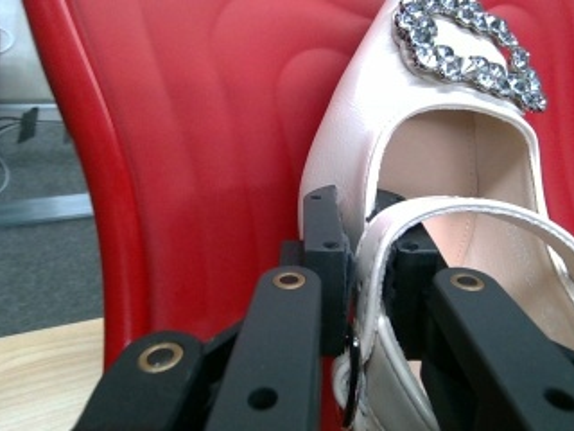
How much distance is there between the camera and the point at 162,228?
0.455 feet

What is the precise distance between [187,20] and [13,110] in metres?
1.65

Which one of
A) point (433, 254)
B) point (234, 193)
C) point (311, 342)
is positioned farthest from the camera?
point (234, 193)

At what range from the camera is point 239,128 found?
15.1 centimetres

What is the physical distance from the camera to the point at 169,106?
0.14m

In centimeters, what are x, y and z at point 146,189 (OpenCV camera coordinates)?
(-4.8, -0.9, 13.6)

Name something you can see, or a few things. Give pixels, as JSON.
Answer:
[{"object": "rhinestone buckle", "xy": [470, 56]}]

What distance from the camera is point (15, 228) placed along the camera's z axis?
1206 millimetres

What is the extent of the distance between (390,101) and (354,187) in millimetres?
34

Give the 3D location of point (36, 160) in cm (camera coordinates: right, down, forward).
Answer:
(-83.3, -18.3, 135.5)

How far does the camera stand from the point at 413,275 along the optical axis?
0.273 feet

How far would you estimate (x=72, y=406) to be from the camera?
0.41m

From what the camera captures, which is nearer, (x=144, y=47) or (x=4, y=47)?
(x=144, y=47)

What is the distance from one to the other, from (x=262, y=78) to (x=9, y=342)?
449 mm

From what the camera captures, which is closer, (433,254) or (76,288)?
(433,254)

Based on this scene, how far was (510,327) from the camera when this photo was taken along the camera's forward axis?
6.0 centimetres

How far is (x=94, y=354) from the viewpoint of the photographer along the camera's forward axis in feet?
1.46

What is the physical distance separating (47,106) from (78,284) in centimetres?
75.9
